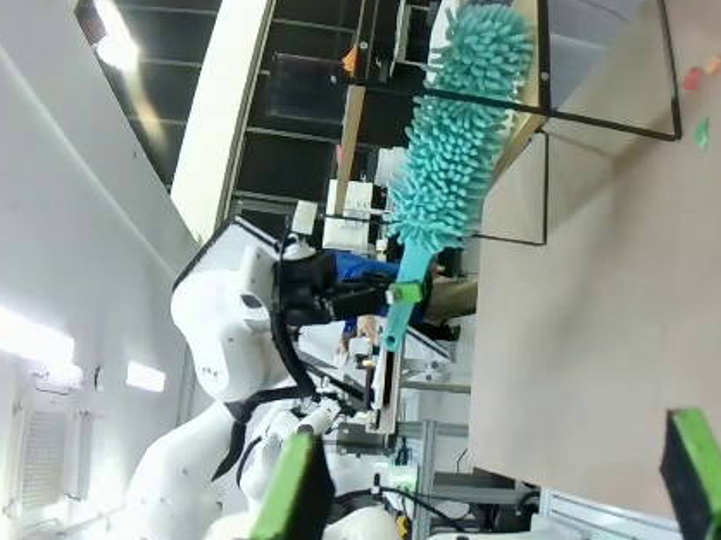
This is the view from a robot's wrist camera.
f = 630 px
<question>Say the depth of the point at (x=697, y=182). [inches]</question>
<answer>19.6 in</answer>
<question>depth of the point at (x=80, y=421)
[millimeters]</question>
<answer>3281 mm</answer>
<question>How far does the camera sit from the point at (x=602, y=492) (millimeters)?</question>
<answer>605 mm</answer>
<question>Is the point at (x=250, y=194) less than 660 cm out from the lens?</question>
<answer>Yes</answer>
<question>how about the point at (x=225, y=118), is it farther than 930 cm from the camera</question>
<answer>No</answer>
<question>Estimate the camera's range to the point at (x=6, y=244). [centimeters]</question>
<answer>240.3 cm</answer>
